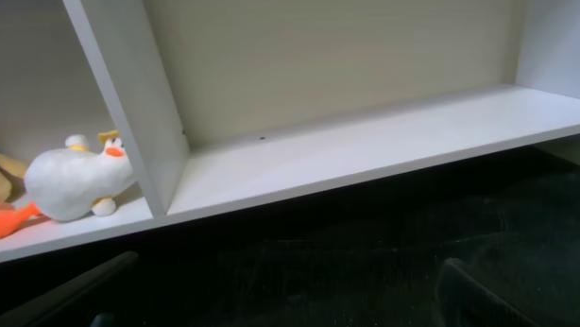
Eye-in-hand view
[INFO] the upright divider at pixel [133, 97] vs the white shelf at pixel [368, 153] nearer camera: upright divider
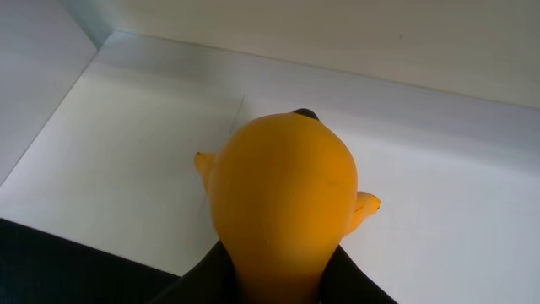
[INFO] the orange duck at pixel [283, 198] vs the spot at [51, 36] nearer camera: orange duck at pixel [283, 198]
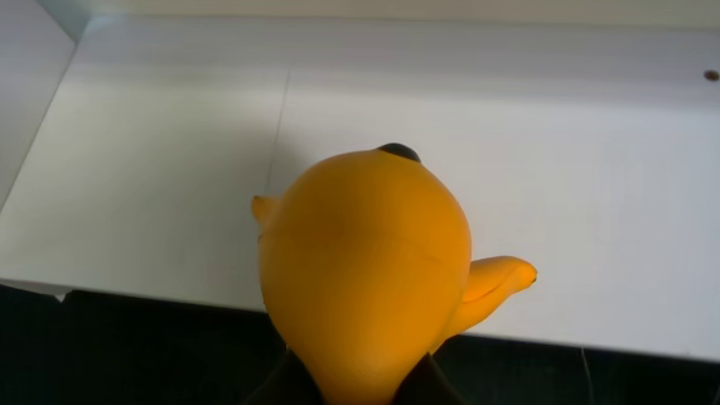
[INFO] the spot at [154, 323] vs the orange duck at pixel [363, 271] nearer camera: orange duck at pixel [363, 271]
